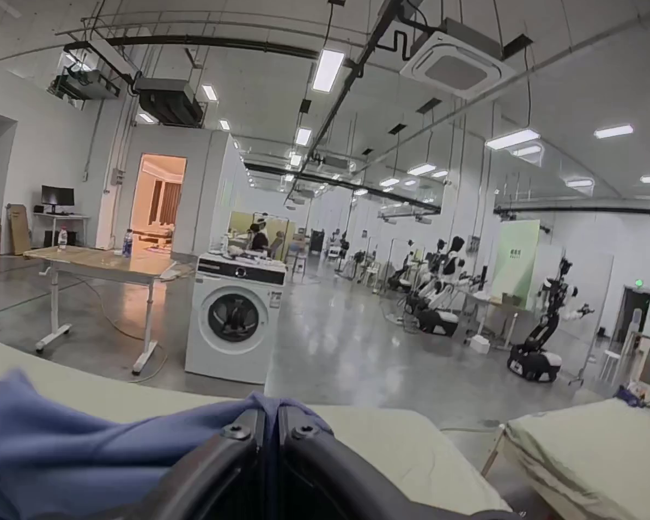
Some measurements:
Q: What distance is there between the spot at (457, 234) and the spot at (97, 349), in metres? Reply in plain English.
A: It comes to 6.96 meters.
Q: What's the range from the camera to the spot at (97, 349), in metres? Reply in plain English.
A: It's about 1.83 meters away.
Q: i need the depth for the spot at (457, 234)
[metres] Reply in plain English.
A: That's 6.76 meters.
Q: depth from camera for the spot at (141, 175)
[metres] Reply in plain English.
A: Its depth is about 6.50 meters.
Q: How much farther from the camera is the spot at (268, 211) than the spot at (353, 346), in metres? Reply in plain English.
A: Roughly 4.68 meters farther from the camera.
